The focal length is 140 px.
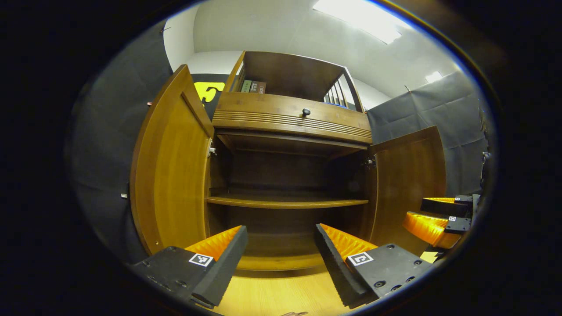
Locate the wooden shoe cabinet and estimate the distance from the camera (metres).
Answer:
(290, 127), 0.413 metres

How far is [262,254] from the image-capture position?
1.561 ft

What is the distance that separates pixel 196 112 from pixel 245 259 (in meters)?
0.590

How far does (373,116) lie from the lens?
121.0 centimetres

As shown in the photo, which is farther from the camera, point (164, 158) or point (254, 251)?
point (254, 251)

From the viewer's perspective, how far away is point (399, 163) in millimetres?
314

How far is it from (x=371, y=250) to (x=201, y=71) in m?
2.214

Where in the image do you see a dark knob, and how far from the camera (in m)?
(306, 112), 0.417 m

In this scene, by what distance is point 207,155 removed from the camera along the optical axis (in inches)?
13.81

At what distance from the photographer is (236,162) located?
71.6 cm

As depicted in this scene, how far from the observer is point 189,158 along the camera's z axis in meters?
0.230

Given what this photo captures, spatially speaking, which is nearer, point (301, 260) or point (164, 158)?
point (164, 158)

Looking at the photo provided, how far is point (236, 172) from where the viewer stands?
711mm

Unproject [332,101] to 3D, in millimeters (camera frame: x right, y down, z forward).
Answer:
(381, -479, 875)

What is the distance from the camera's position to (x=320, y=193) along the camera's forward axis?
75.2cm

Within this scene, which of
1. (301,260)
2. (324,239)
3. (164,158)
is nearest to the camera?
(324,239)

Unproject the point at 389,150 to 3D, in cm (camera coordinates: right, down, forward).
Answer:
(36.0, -3.5, 35.5)

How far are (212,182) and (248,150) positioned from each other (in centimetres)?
34.7

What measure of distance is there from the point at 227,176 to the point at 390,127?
4.672ft
